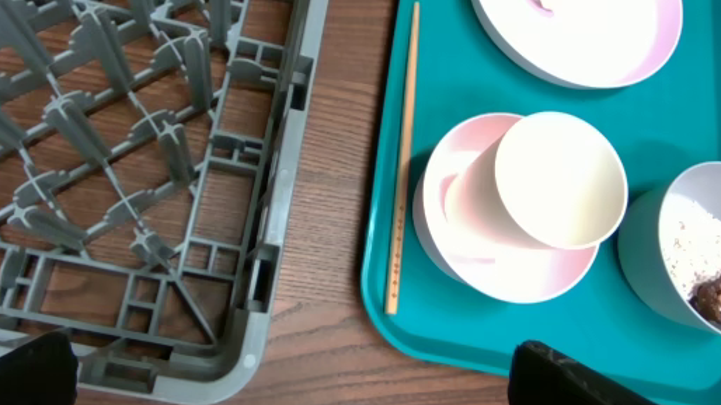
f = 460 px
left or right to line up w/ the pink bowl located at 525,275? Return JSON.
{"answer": "right"}
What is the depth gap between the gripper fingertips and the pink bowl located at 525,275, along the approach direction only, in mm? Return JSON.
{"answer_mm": 163}
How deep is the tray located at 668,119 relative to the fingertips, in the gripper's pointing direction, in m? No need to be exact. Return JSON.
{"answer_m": 0.29}
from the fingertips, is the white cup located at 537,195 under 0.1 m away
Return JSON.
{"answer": false}
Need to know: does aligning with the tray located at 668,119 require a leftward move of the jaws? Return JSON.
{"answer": false}
